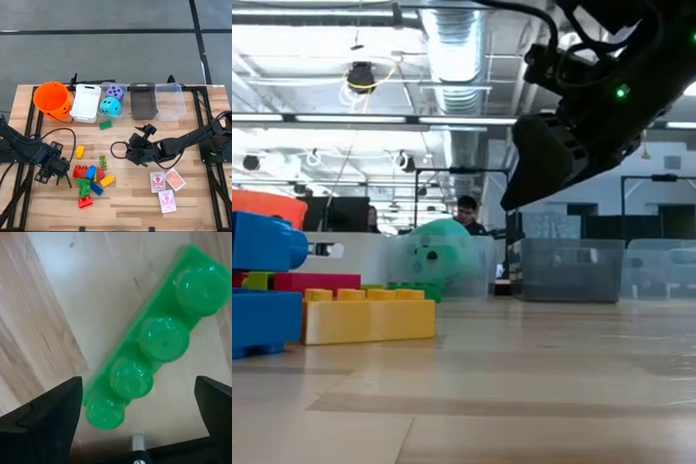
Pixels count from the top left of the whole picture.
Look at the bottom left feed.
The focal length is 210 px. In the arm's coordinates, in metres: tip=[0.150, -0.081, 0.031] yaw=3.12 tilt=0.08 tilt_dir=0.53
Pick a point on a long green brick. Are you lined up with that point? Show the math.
Long green brick: pixel (157, 344)
Where the gripper would land: (142, 373)
Error right in the image ≈ 0.008 m
Error up in the image ≈ 0.018 m
Image right, in the arm's axes = (cos(yaw), sin(yaw)) = (cos(3.12), sin(3.12)) = (-1.000, 0.022)
Image up, in the arm's axes = (-sin(yaw), cos(yaw)) = (-0.022, -1.000)
Move = error right × image right + error up × image up = 0.008 × (-1.000, 0.022) + 0.018 × (-0.022, -1.000) = (-0.008, -0.018) m
Target = tip + move = (0.150, -0.081) + (-0.008, -0.018) = (0.142, -0.099) m
Distance to move = √((-0.008)² + (-0.018)²) = 0.01970 m
Lined up (within 0.02 m)? 0.01970 < 0.02, so yes
